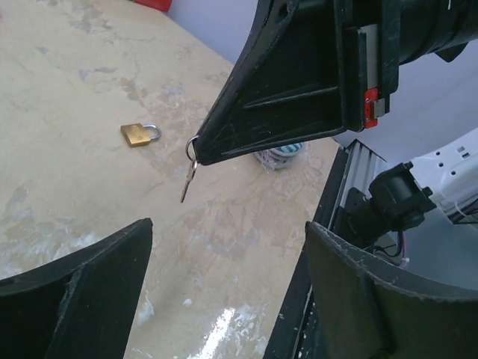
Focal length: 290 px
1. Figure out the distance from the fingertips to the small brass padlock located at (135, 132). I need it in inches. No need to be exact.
13
